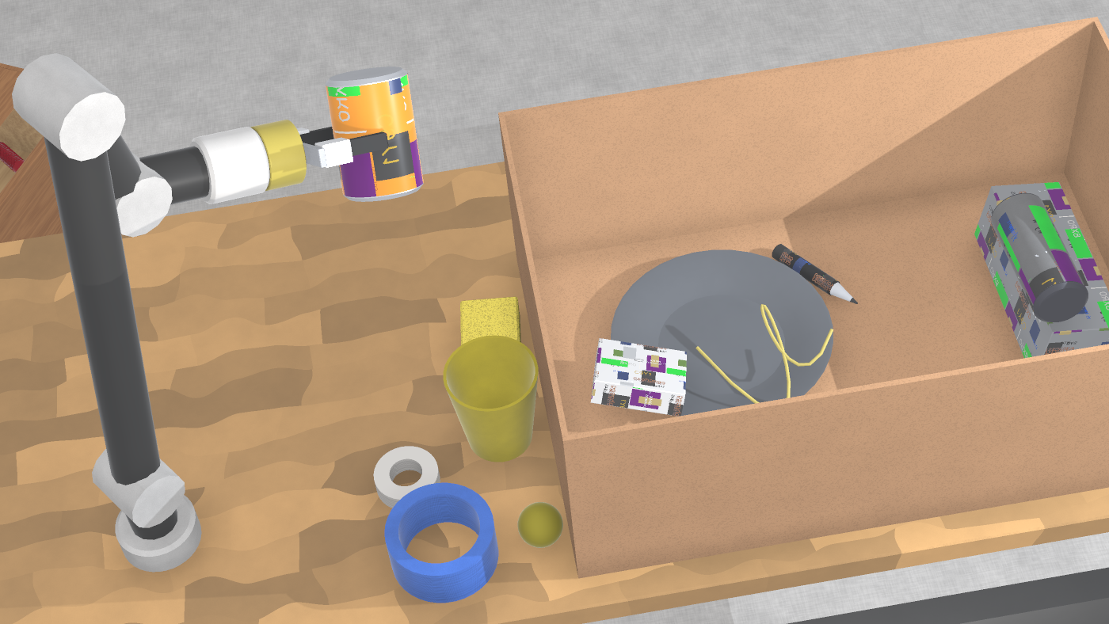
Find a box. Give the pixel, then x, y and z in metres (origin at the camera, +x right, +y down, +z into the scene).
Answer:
(639,377), at (0.082, 0.063, 1.846)

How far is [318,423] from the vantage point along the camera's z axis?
6.287 ft

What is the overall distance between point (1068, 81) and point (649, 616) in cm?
106.0

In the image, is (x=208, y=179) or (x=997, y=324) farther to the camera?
(x=997, y=324)

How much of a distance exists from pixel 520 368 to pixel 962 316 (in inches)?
18.04

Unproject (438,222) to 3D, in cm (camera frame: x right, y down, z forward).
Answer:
(-12.6, -9.7, 207.8)

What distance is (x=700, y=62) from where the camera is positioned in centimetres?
338.0

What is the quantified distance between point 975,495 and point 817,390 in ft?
0.652

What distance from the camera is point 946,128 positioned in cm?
197.5

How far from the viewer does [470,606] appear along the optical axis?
1771 mm

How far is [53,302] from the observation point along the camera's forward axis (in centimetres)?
204.3

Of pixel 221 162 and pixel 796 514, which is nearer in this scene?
pixel 221 162

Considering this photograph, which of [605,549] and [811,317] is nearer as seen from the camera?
[605,549]

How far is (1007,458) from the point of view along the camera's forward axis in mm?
1740

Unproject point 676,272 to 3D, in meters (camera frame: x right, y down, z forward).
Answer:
(0.126, -0.041, 1.985)

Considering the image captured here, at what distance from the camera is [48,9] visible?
11.782 feet

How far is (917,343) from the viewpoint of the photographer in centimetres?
192.5

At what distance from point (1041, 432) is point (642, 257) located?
19.25 inches
